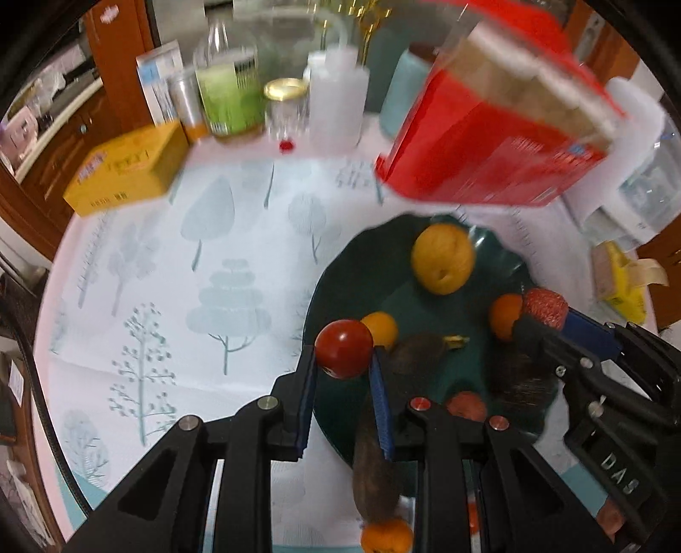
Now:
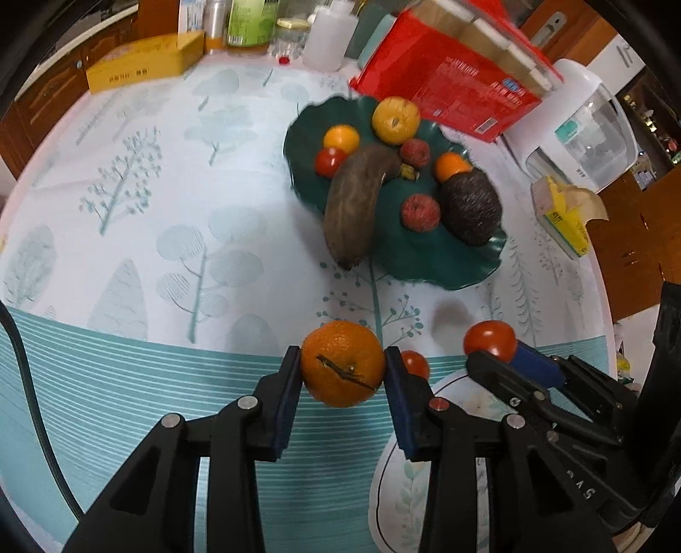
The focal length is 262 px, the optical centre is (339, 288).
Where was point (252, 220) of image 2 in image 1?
hidden
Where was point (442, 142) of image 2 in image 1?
[499, 257]
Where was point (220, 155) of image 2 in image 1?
[233, 356]
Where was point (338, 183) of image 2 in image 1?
[368, 454]
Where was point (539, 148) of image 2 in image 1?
[600, 207]
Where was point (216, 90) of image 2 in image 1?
[209, 227]
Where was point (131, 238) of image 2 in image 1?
hidden
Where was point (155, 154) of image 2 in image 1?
[163, 351]
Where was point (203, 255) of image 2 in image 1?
hidden
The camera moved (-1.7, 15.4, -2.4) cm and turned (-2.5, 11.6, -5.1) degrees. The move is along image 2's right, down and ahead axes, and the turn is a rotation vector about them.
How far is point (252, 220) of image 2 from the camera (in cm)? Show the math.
Match in image 1: hidden, so can't triangulate
Estimated depth ≈ 18.1 cm
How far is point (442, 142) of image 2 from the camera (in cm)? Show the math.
Match in image 1: (499, 257)
Lens distortion: too large to triangulate
Estimated depth ≈ 27.2 cm
